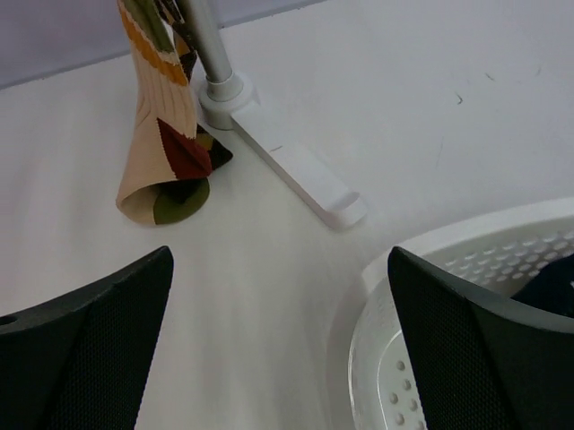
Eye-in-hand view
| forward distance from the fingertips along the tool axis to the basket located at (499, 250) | 2.7cm |
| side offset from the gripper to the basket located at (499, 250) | Right 12.1cm |
